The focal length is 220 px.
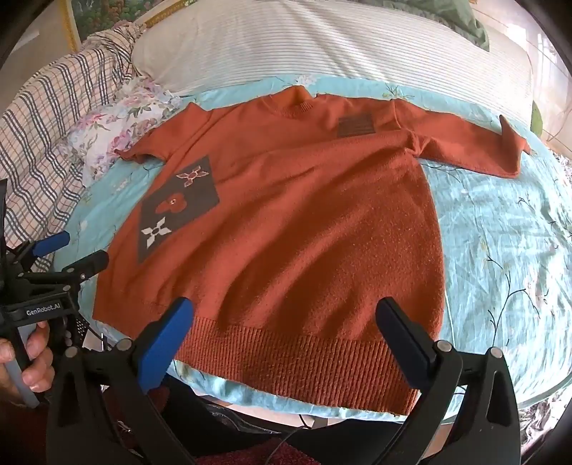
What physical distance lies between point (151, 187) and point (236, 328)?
1.091 feet

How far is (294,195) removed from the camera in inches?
11.35

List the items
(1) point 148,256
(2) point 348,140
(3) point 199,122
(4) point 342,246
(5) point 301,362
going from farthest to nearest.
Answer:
1. (3) point 199,122
2. (2) point 348,140
3. (1) point 148,256
4. (4) point 342,246
5. (5) point 301,362

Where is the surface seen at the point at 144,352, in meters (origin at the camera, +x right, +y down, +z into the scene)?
(-0.052, 0.043, 0.062)

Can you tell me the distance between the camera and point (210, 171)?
35.2cm

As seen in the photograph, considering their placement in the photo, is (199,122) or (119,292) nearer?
(119,292)

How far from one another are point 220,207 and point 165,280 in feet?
0.405

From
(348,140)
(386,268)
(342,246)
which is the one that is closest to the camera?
(386,268)

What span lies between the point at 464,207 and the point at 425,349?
0.254 m

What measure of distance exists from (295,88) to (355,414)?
0.561 metres

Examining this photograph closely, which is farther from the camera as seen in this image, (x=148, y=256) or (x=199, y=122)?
(x=199, y=122)

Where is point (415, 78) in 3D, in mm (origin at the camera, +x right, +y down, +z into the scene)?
(359, -431, 398)

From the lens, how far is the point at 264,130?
1.303 ft

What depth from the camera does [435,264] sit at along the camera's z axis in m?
0.177

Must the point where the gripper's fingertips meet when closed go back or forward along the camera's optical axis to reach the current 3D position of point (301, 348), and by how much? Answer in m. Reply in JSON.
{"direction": "forward", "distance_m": 0.041}

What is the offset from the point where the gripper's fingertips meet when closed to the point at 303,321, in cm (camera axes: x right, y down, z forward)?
(1.6, 3.8, 5.5)

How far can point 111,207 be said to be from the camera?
37.7cm

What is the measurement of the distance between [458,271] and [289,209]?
0.694 ft

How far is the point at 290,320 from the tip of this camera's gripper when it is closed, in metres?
0.071

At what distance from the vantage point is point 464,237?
0.625 ft

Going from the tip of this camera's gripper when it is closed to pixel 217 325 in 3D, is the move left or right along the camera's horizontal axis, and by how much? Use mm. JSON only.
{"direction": "left", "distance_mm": 67}

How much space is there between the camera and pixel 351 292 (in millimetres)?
189

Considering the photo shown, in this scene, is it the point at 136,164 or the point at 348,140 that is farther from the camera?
the point at 136,164

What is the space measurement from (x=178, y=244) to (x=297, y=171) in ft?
0.641

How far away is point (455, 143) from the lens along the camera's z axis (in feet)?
0.927

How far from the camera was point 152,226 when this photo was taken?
0.296 meters

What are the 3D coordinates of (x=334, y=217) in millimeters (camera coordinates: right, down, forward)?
(58, -22, 248)
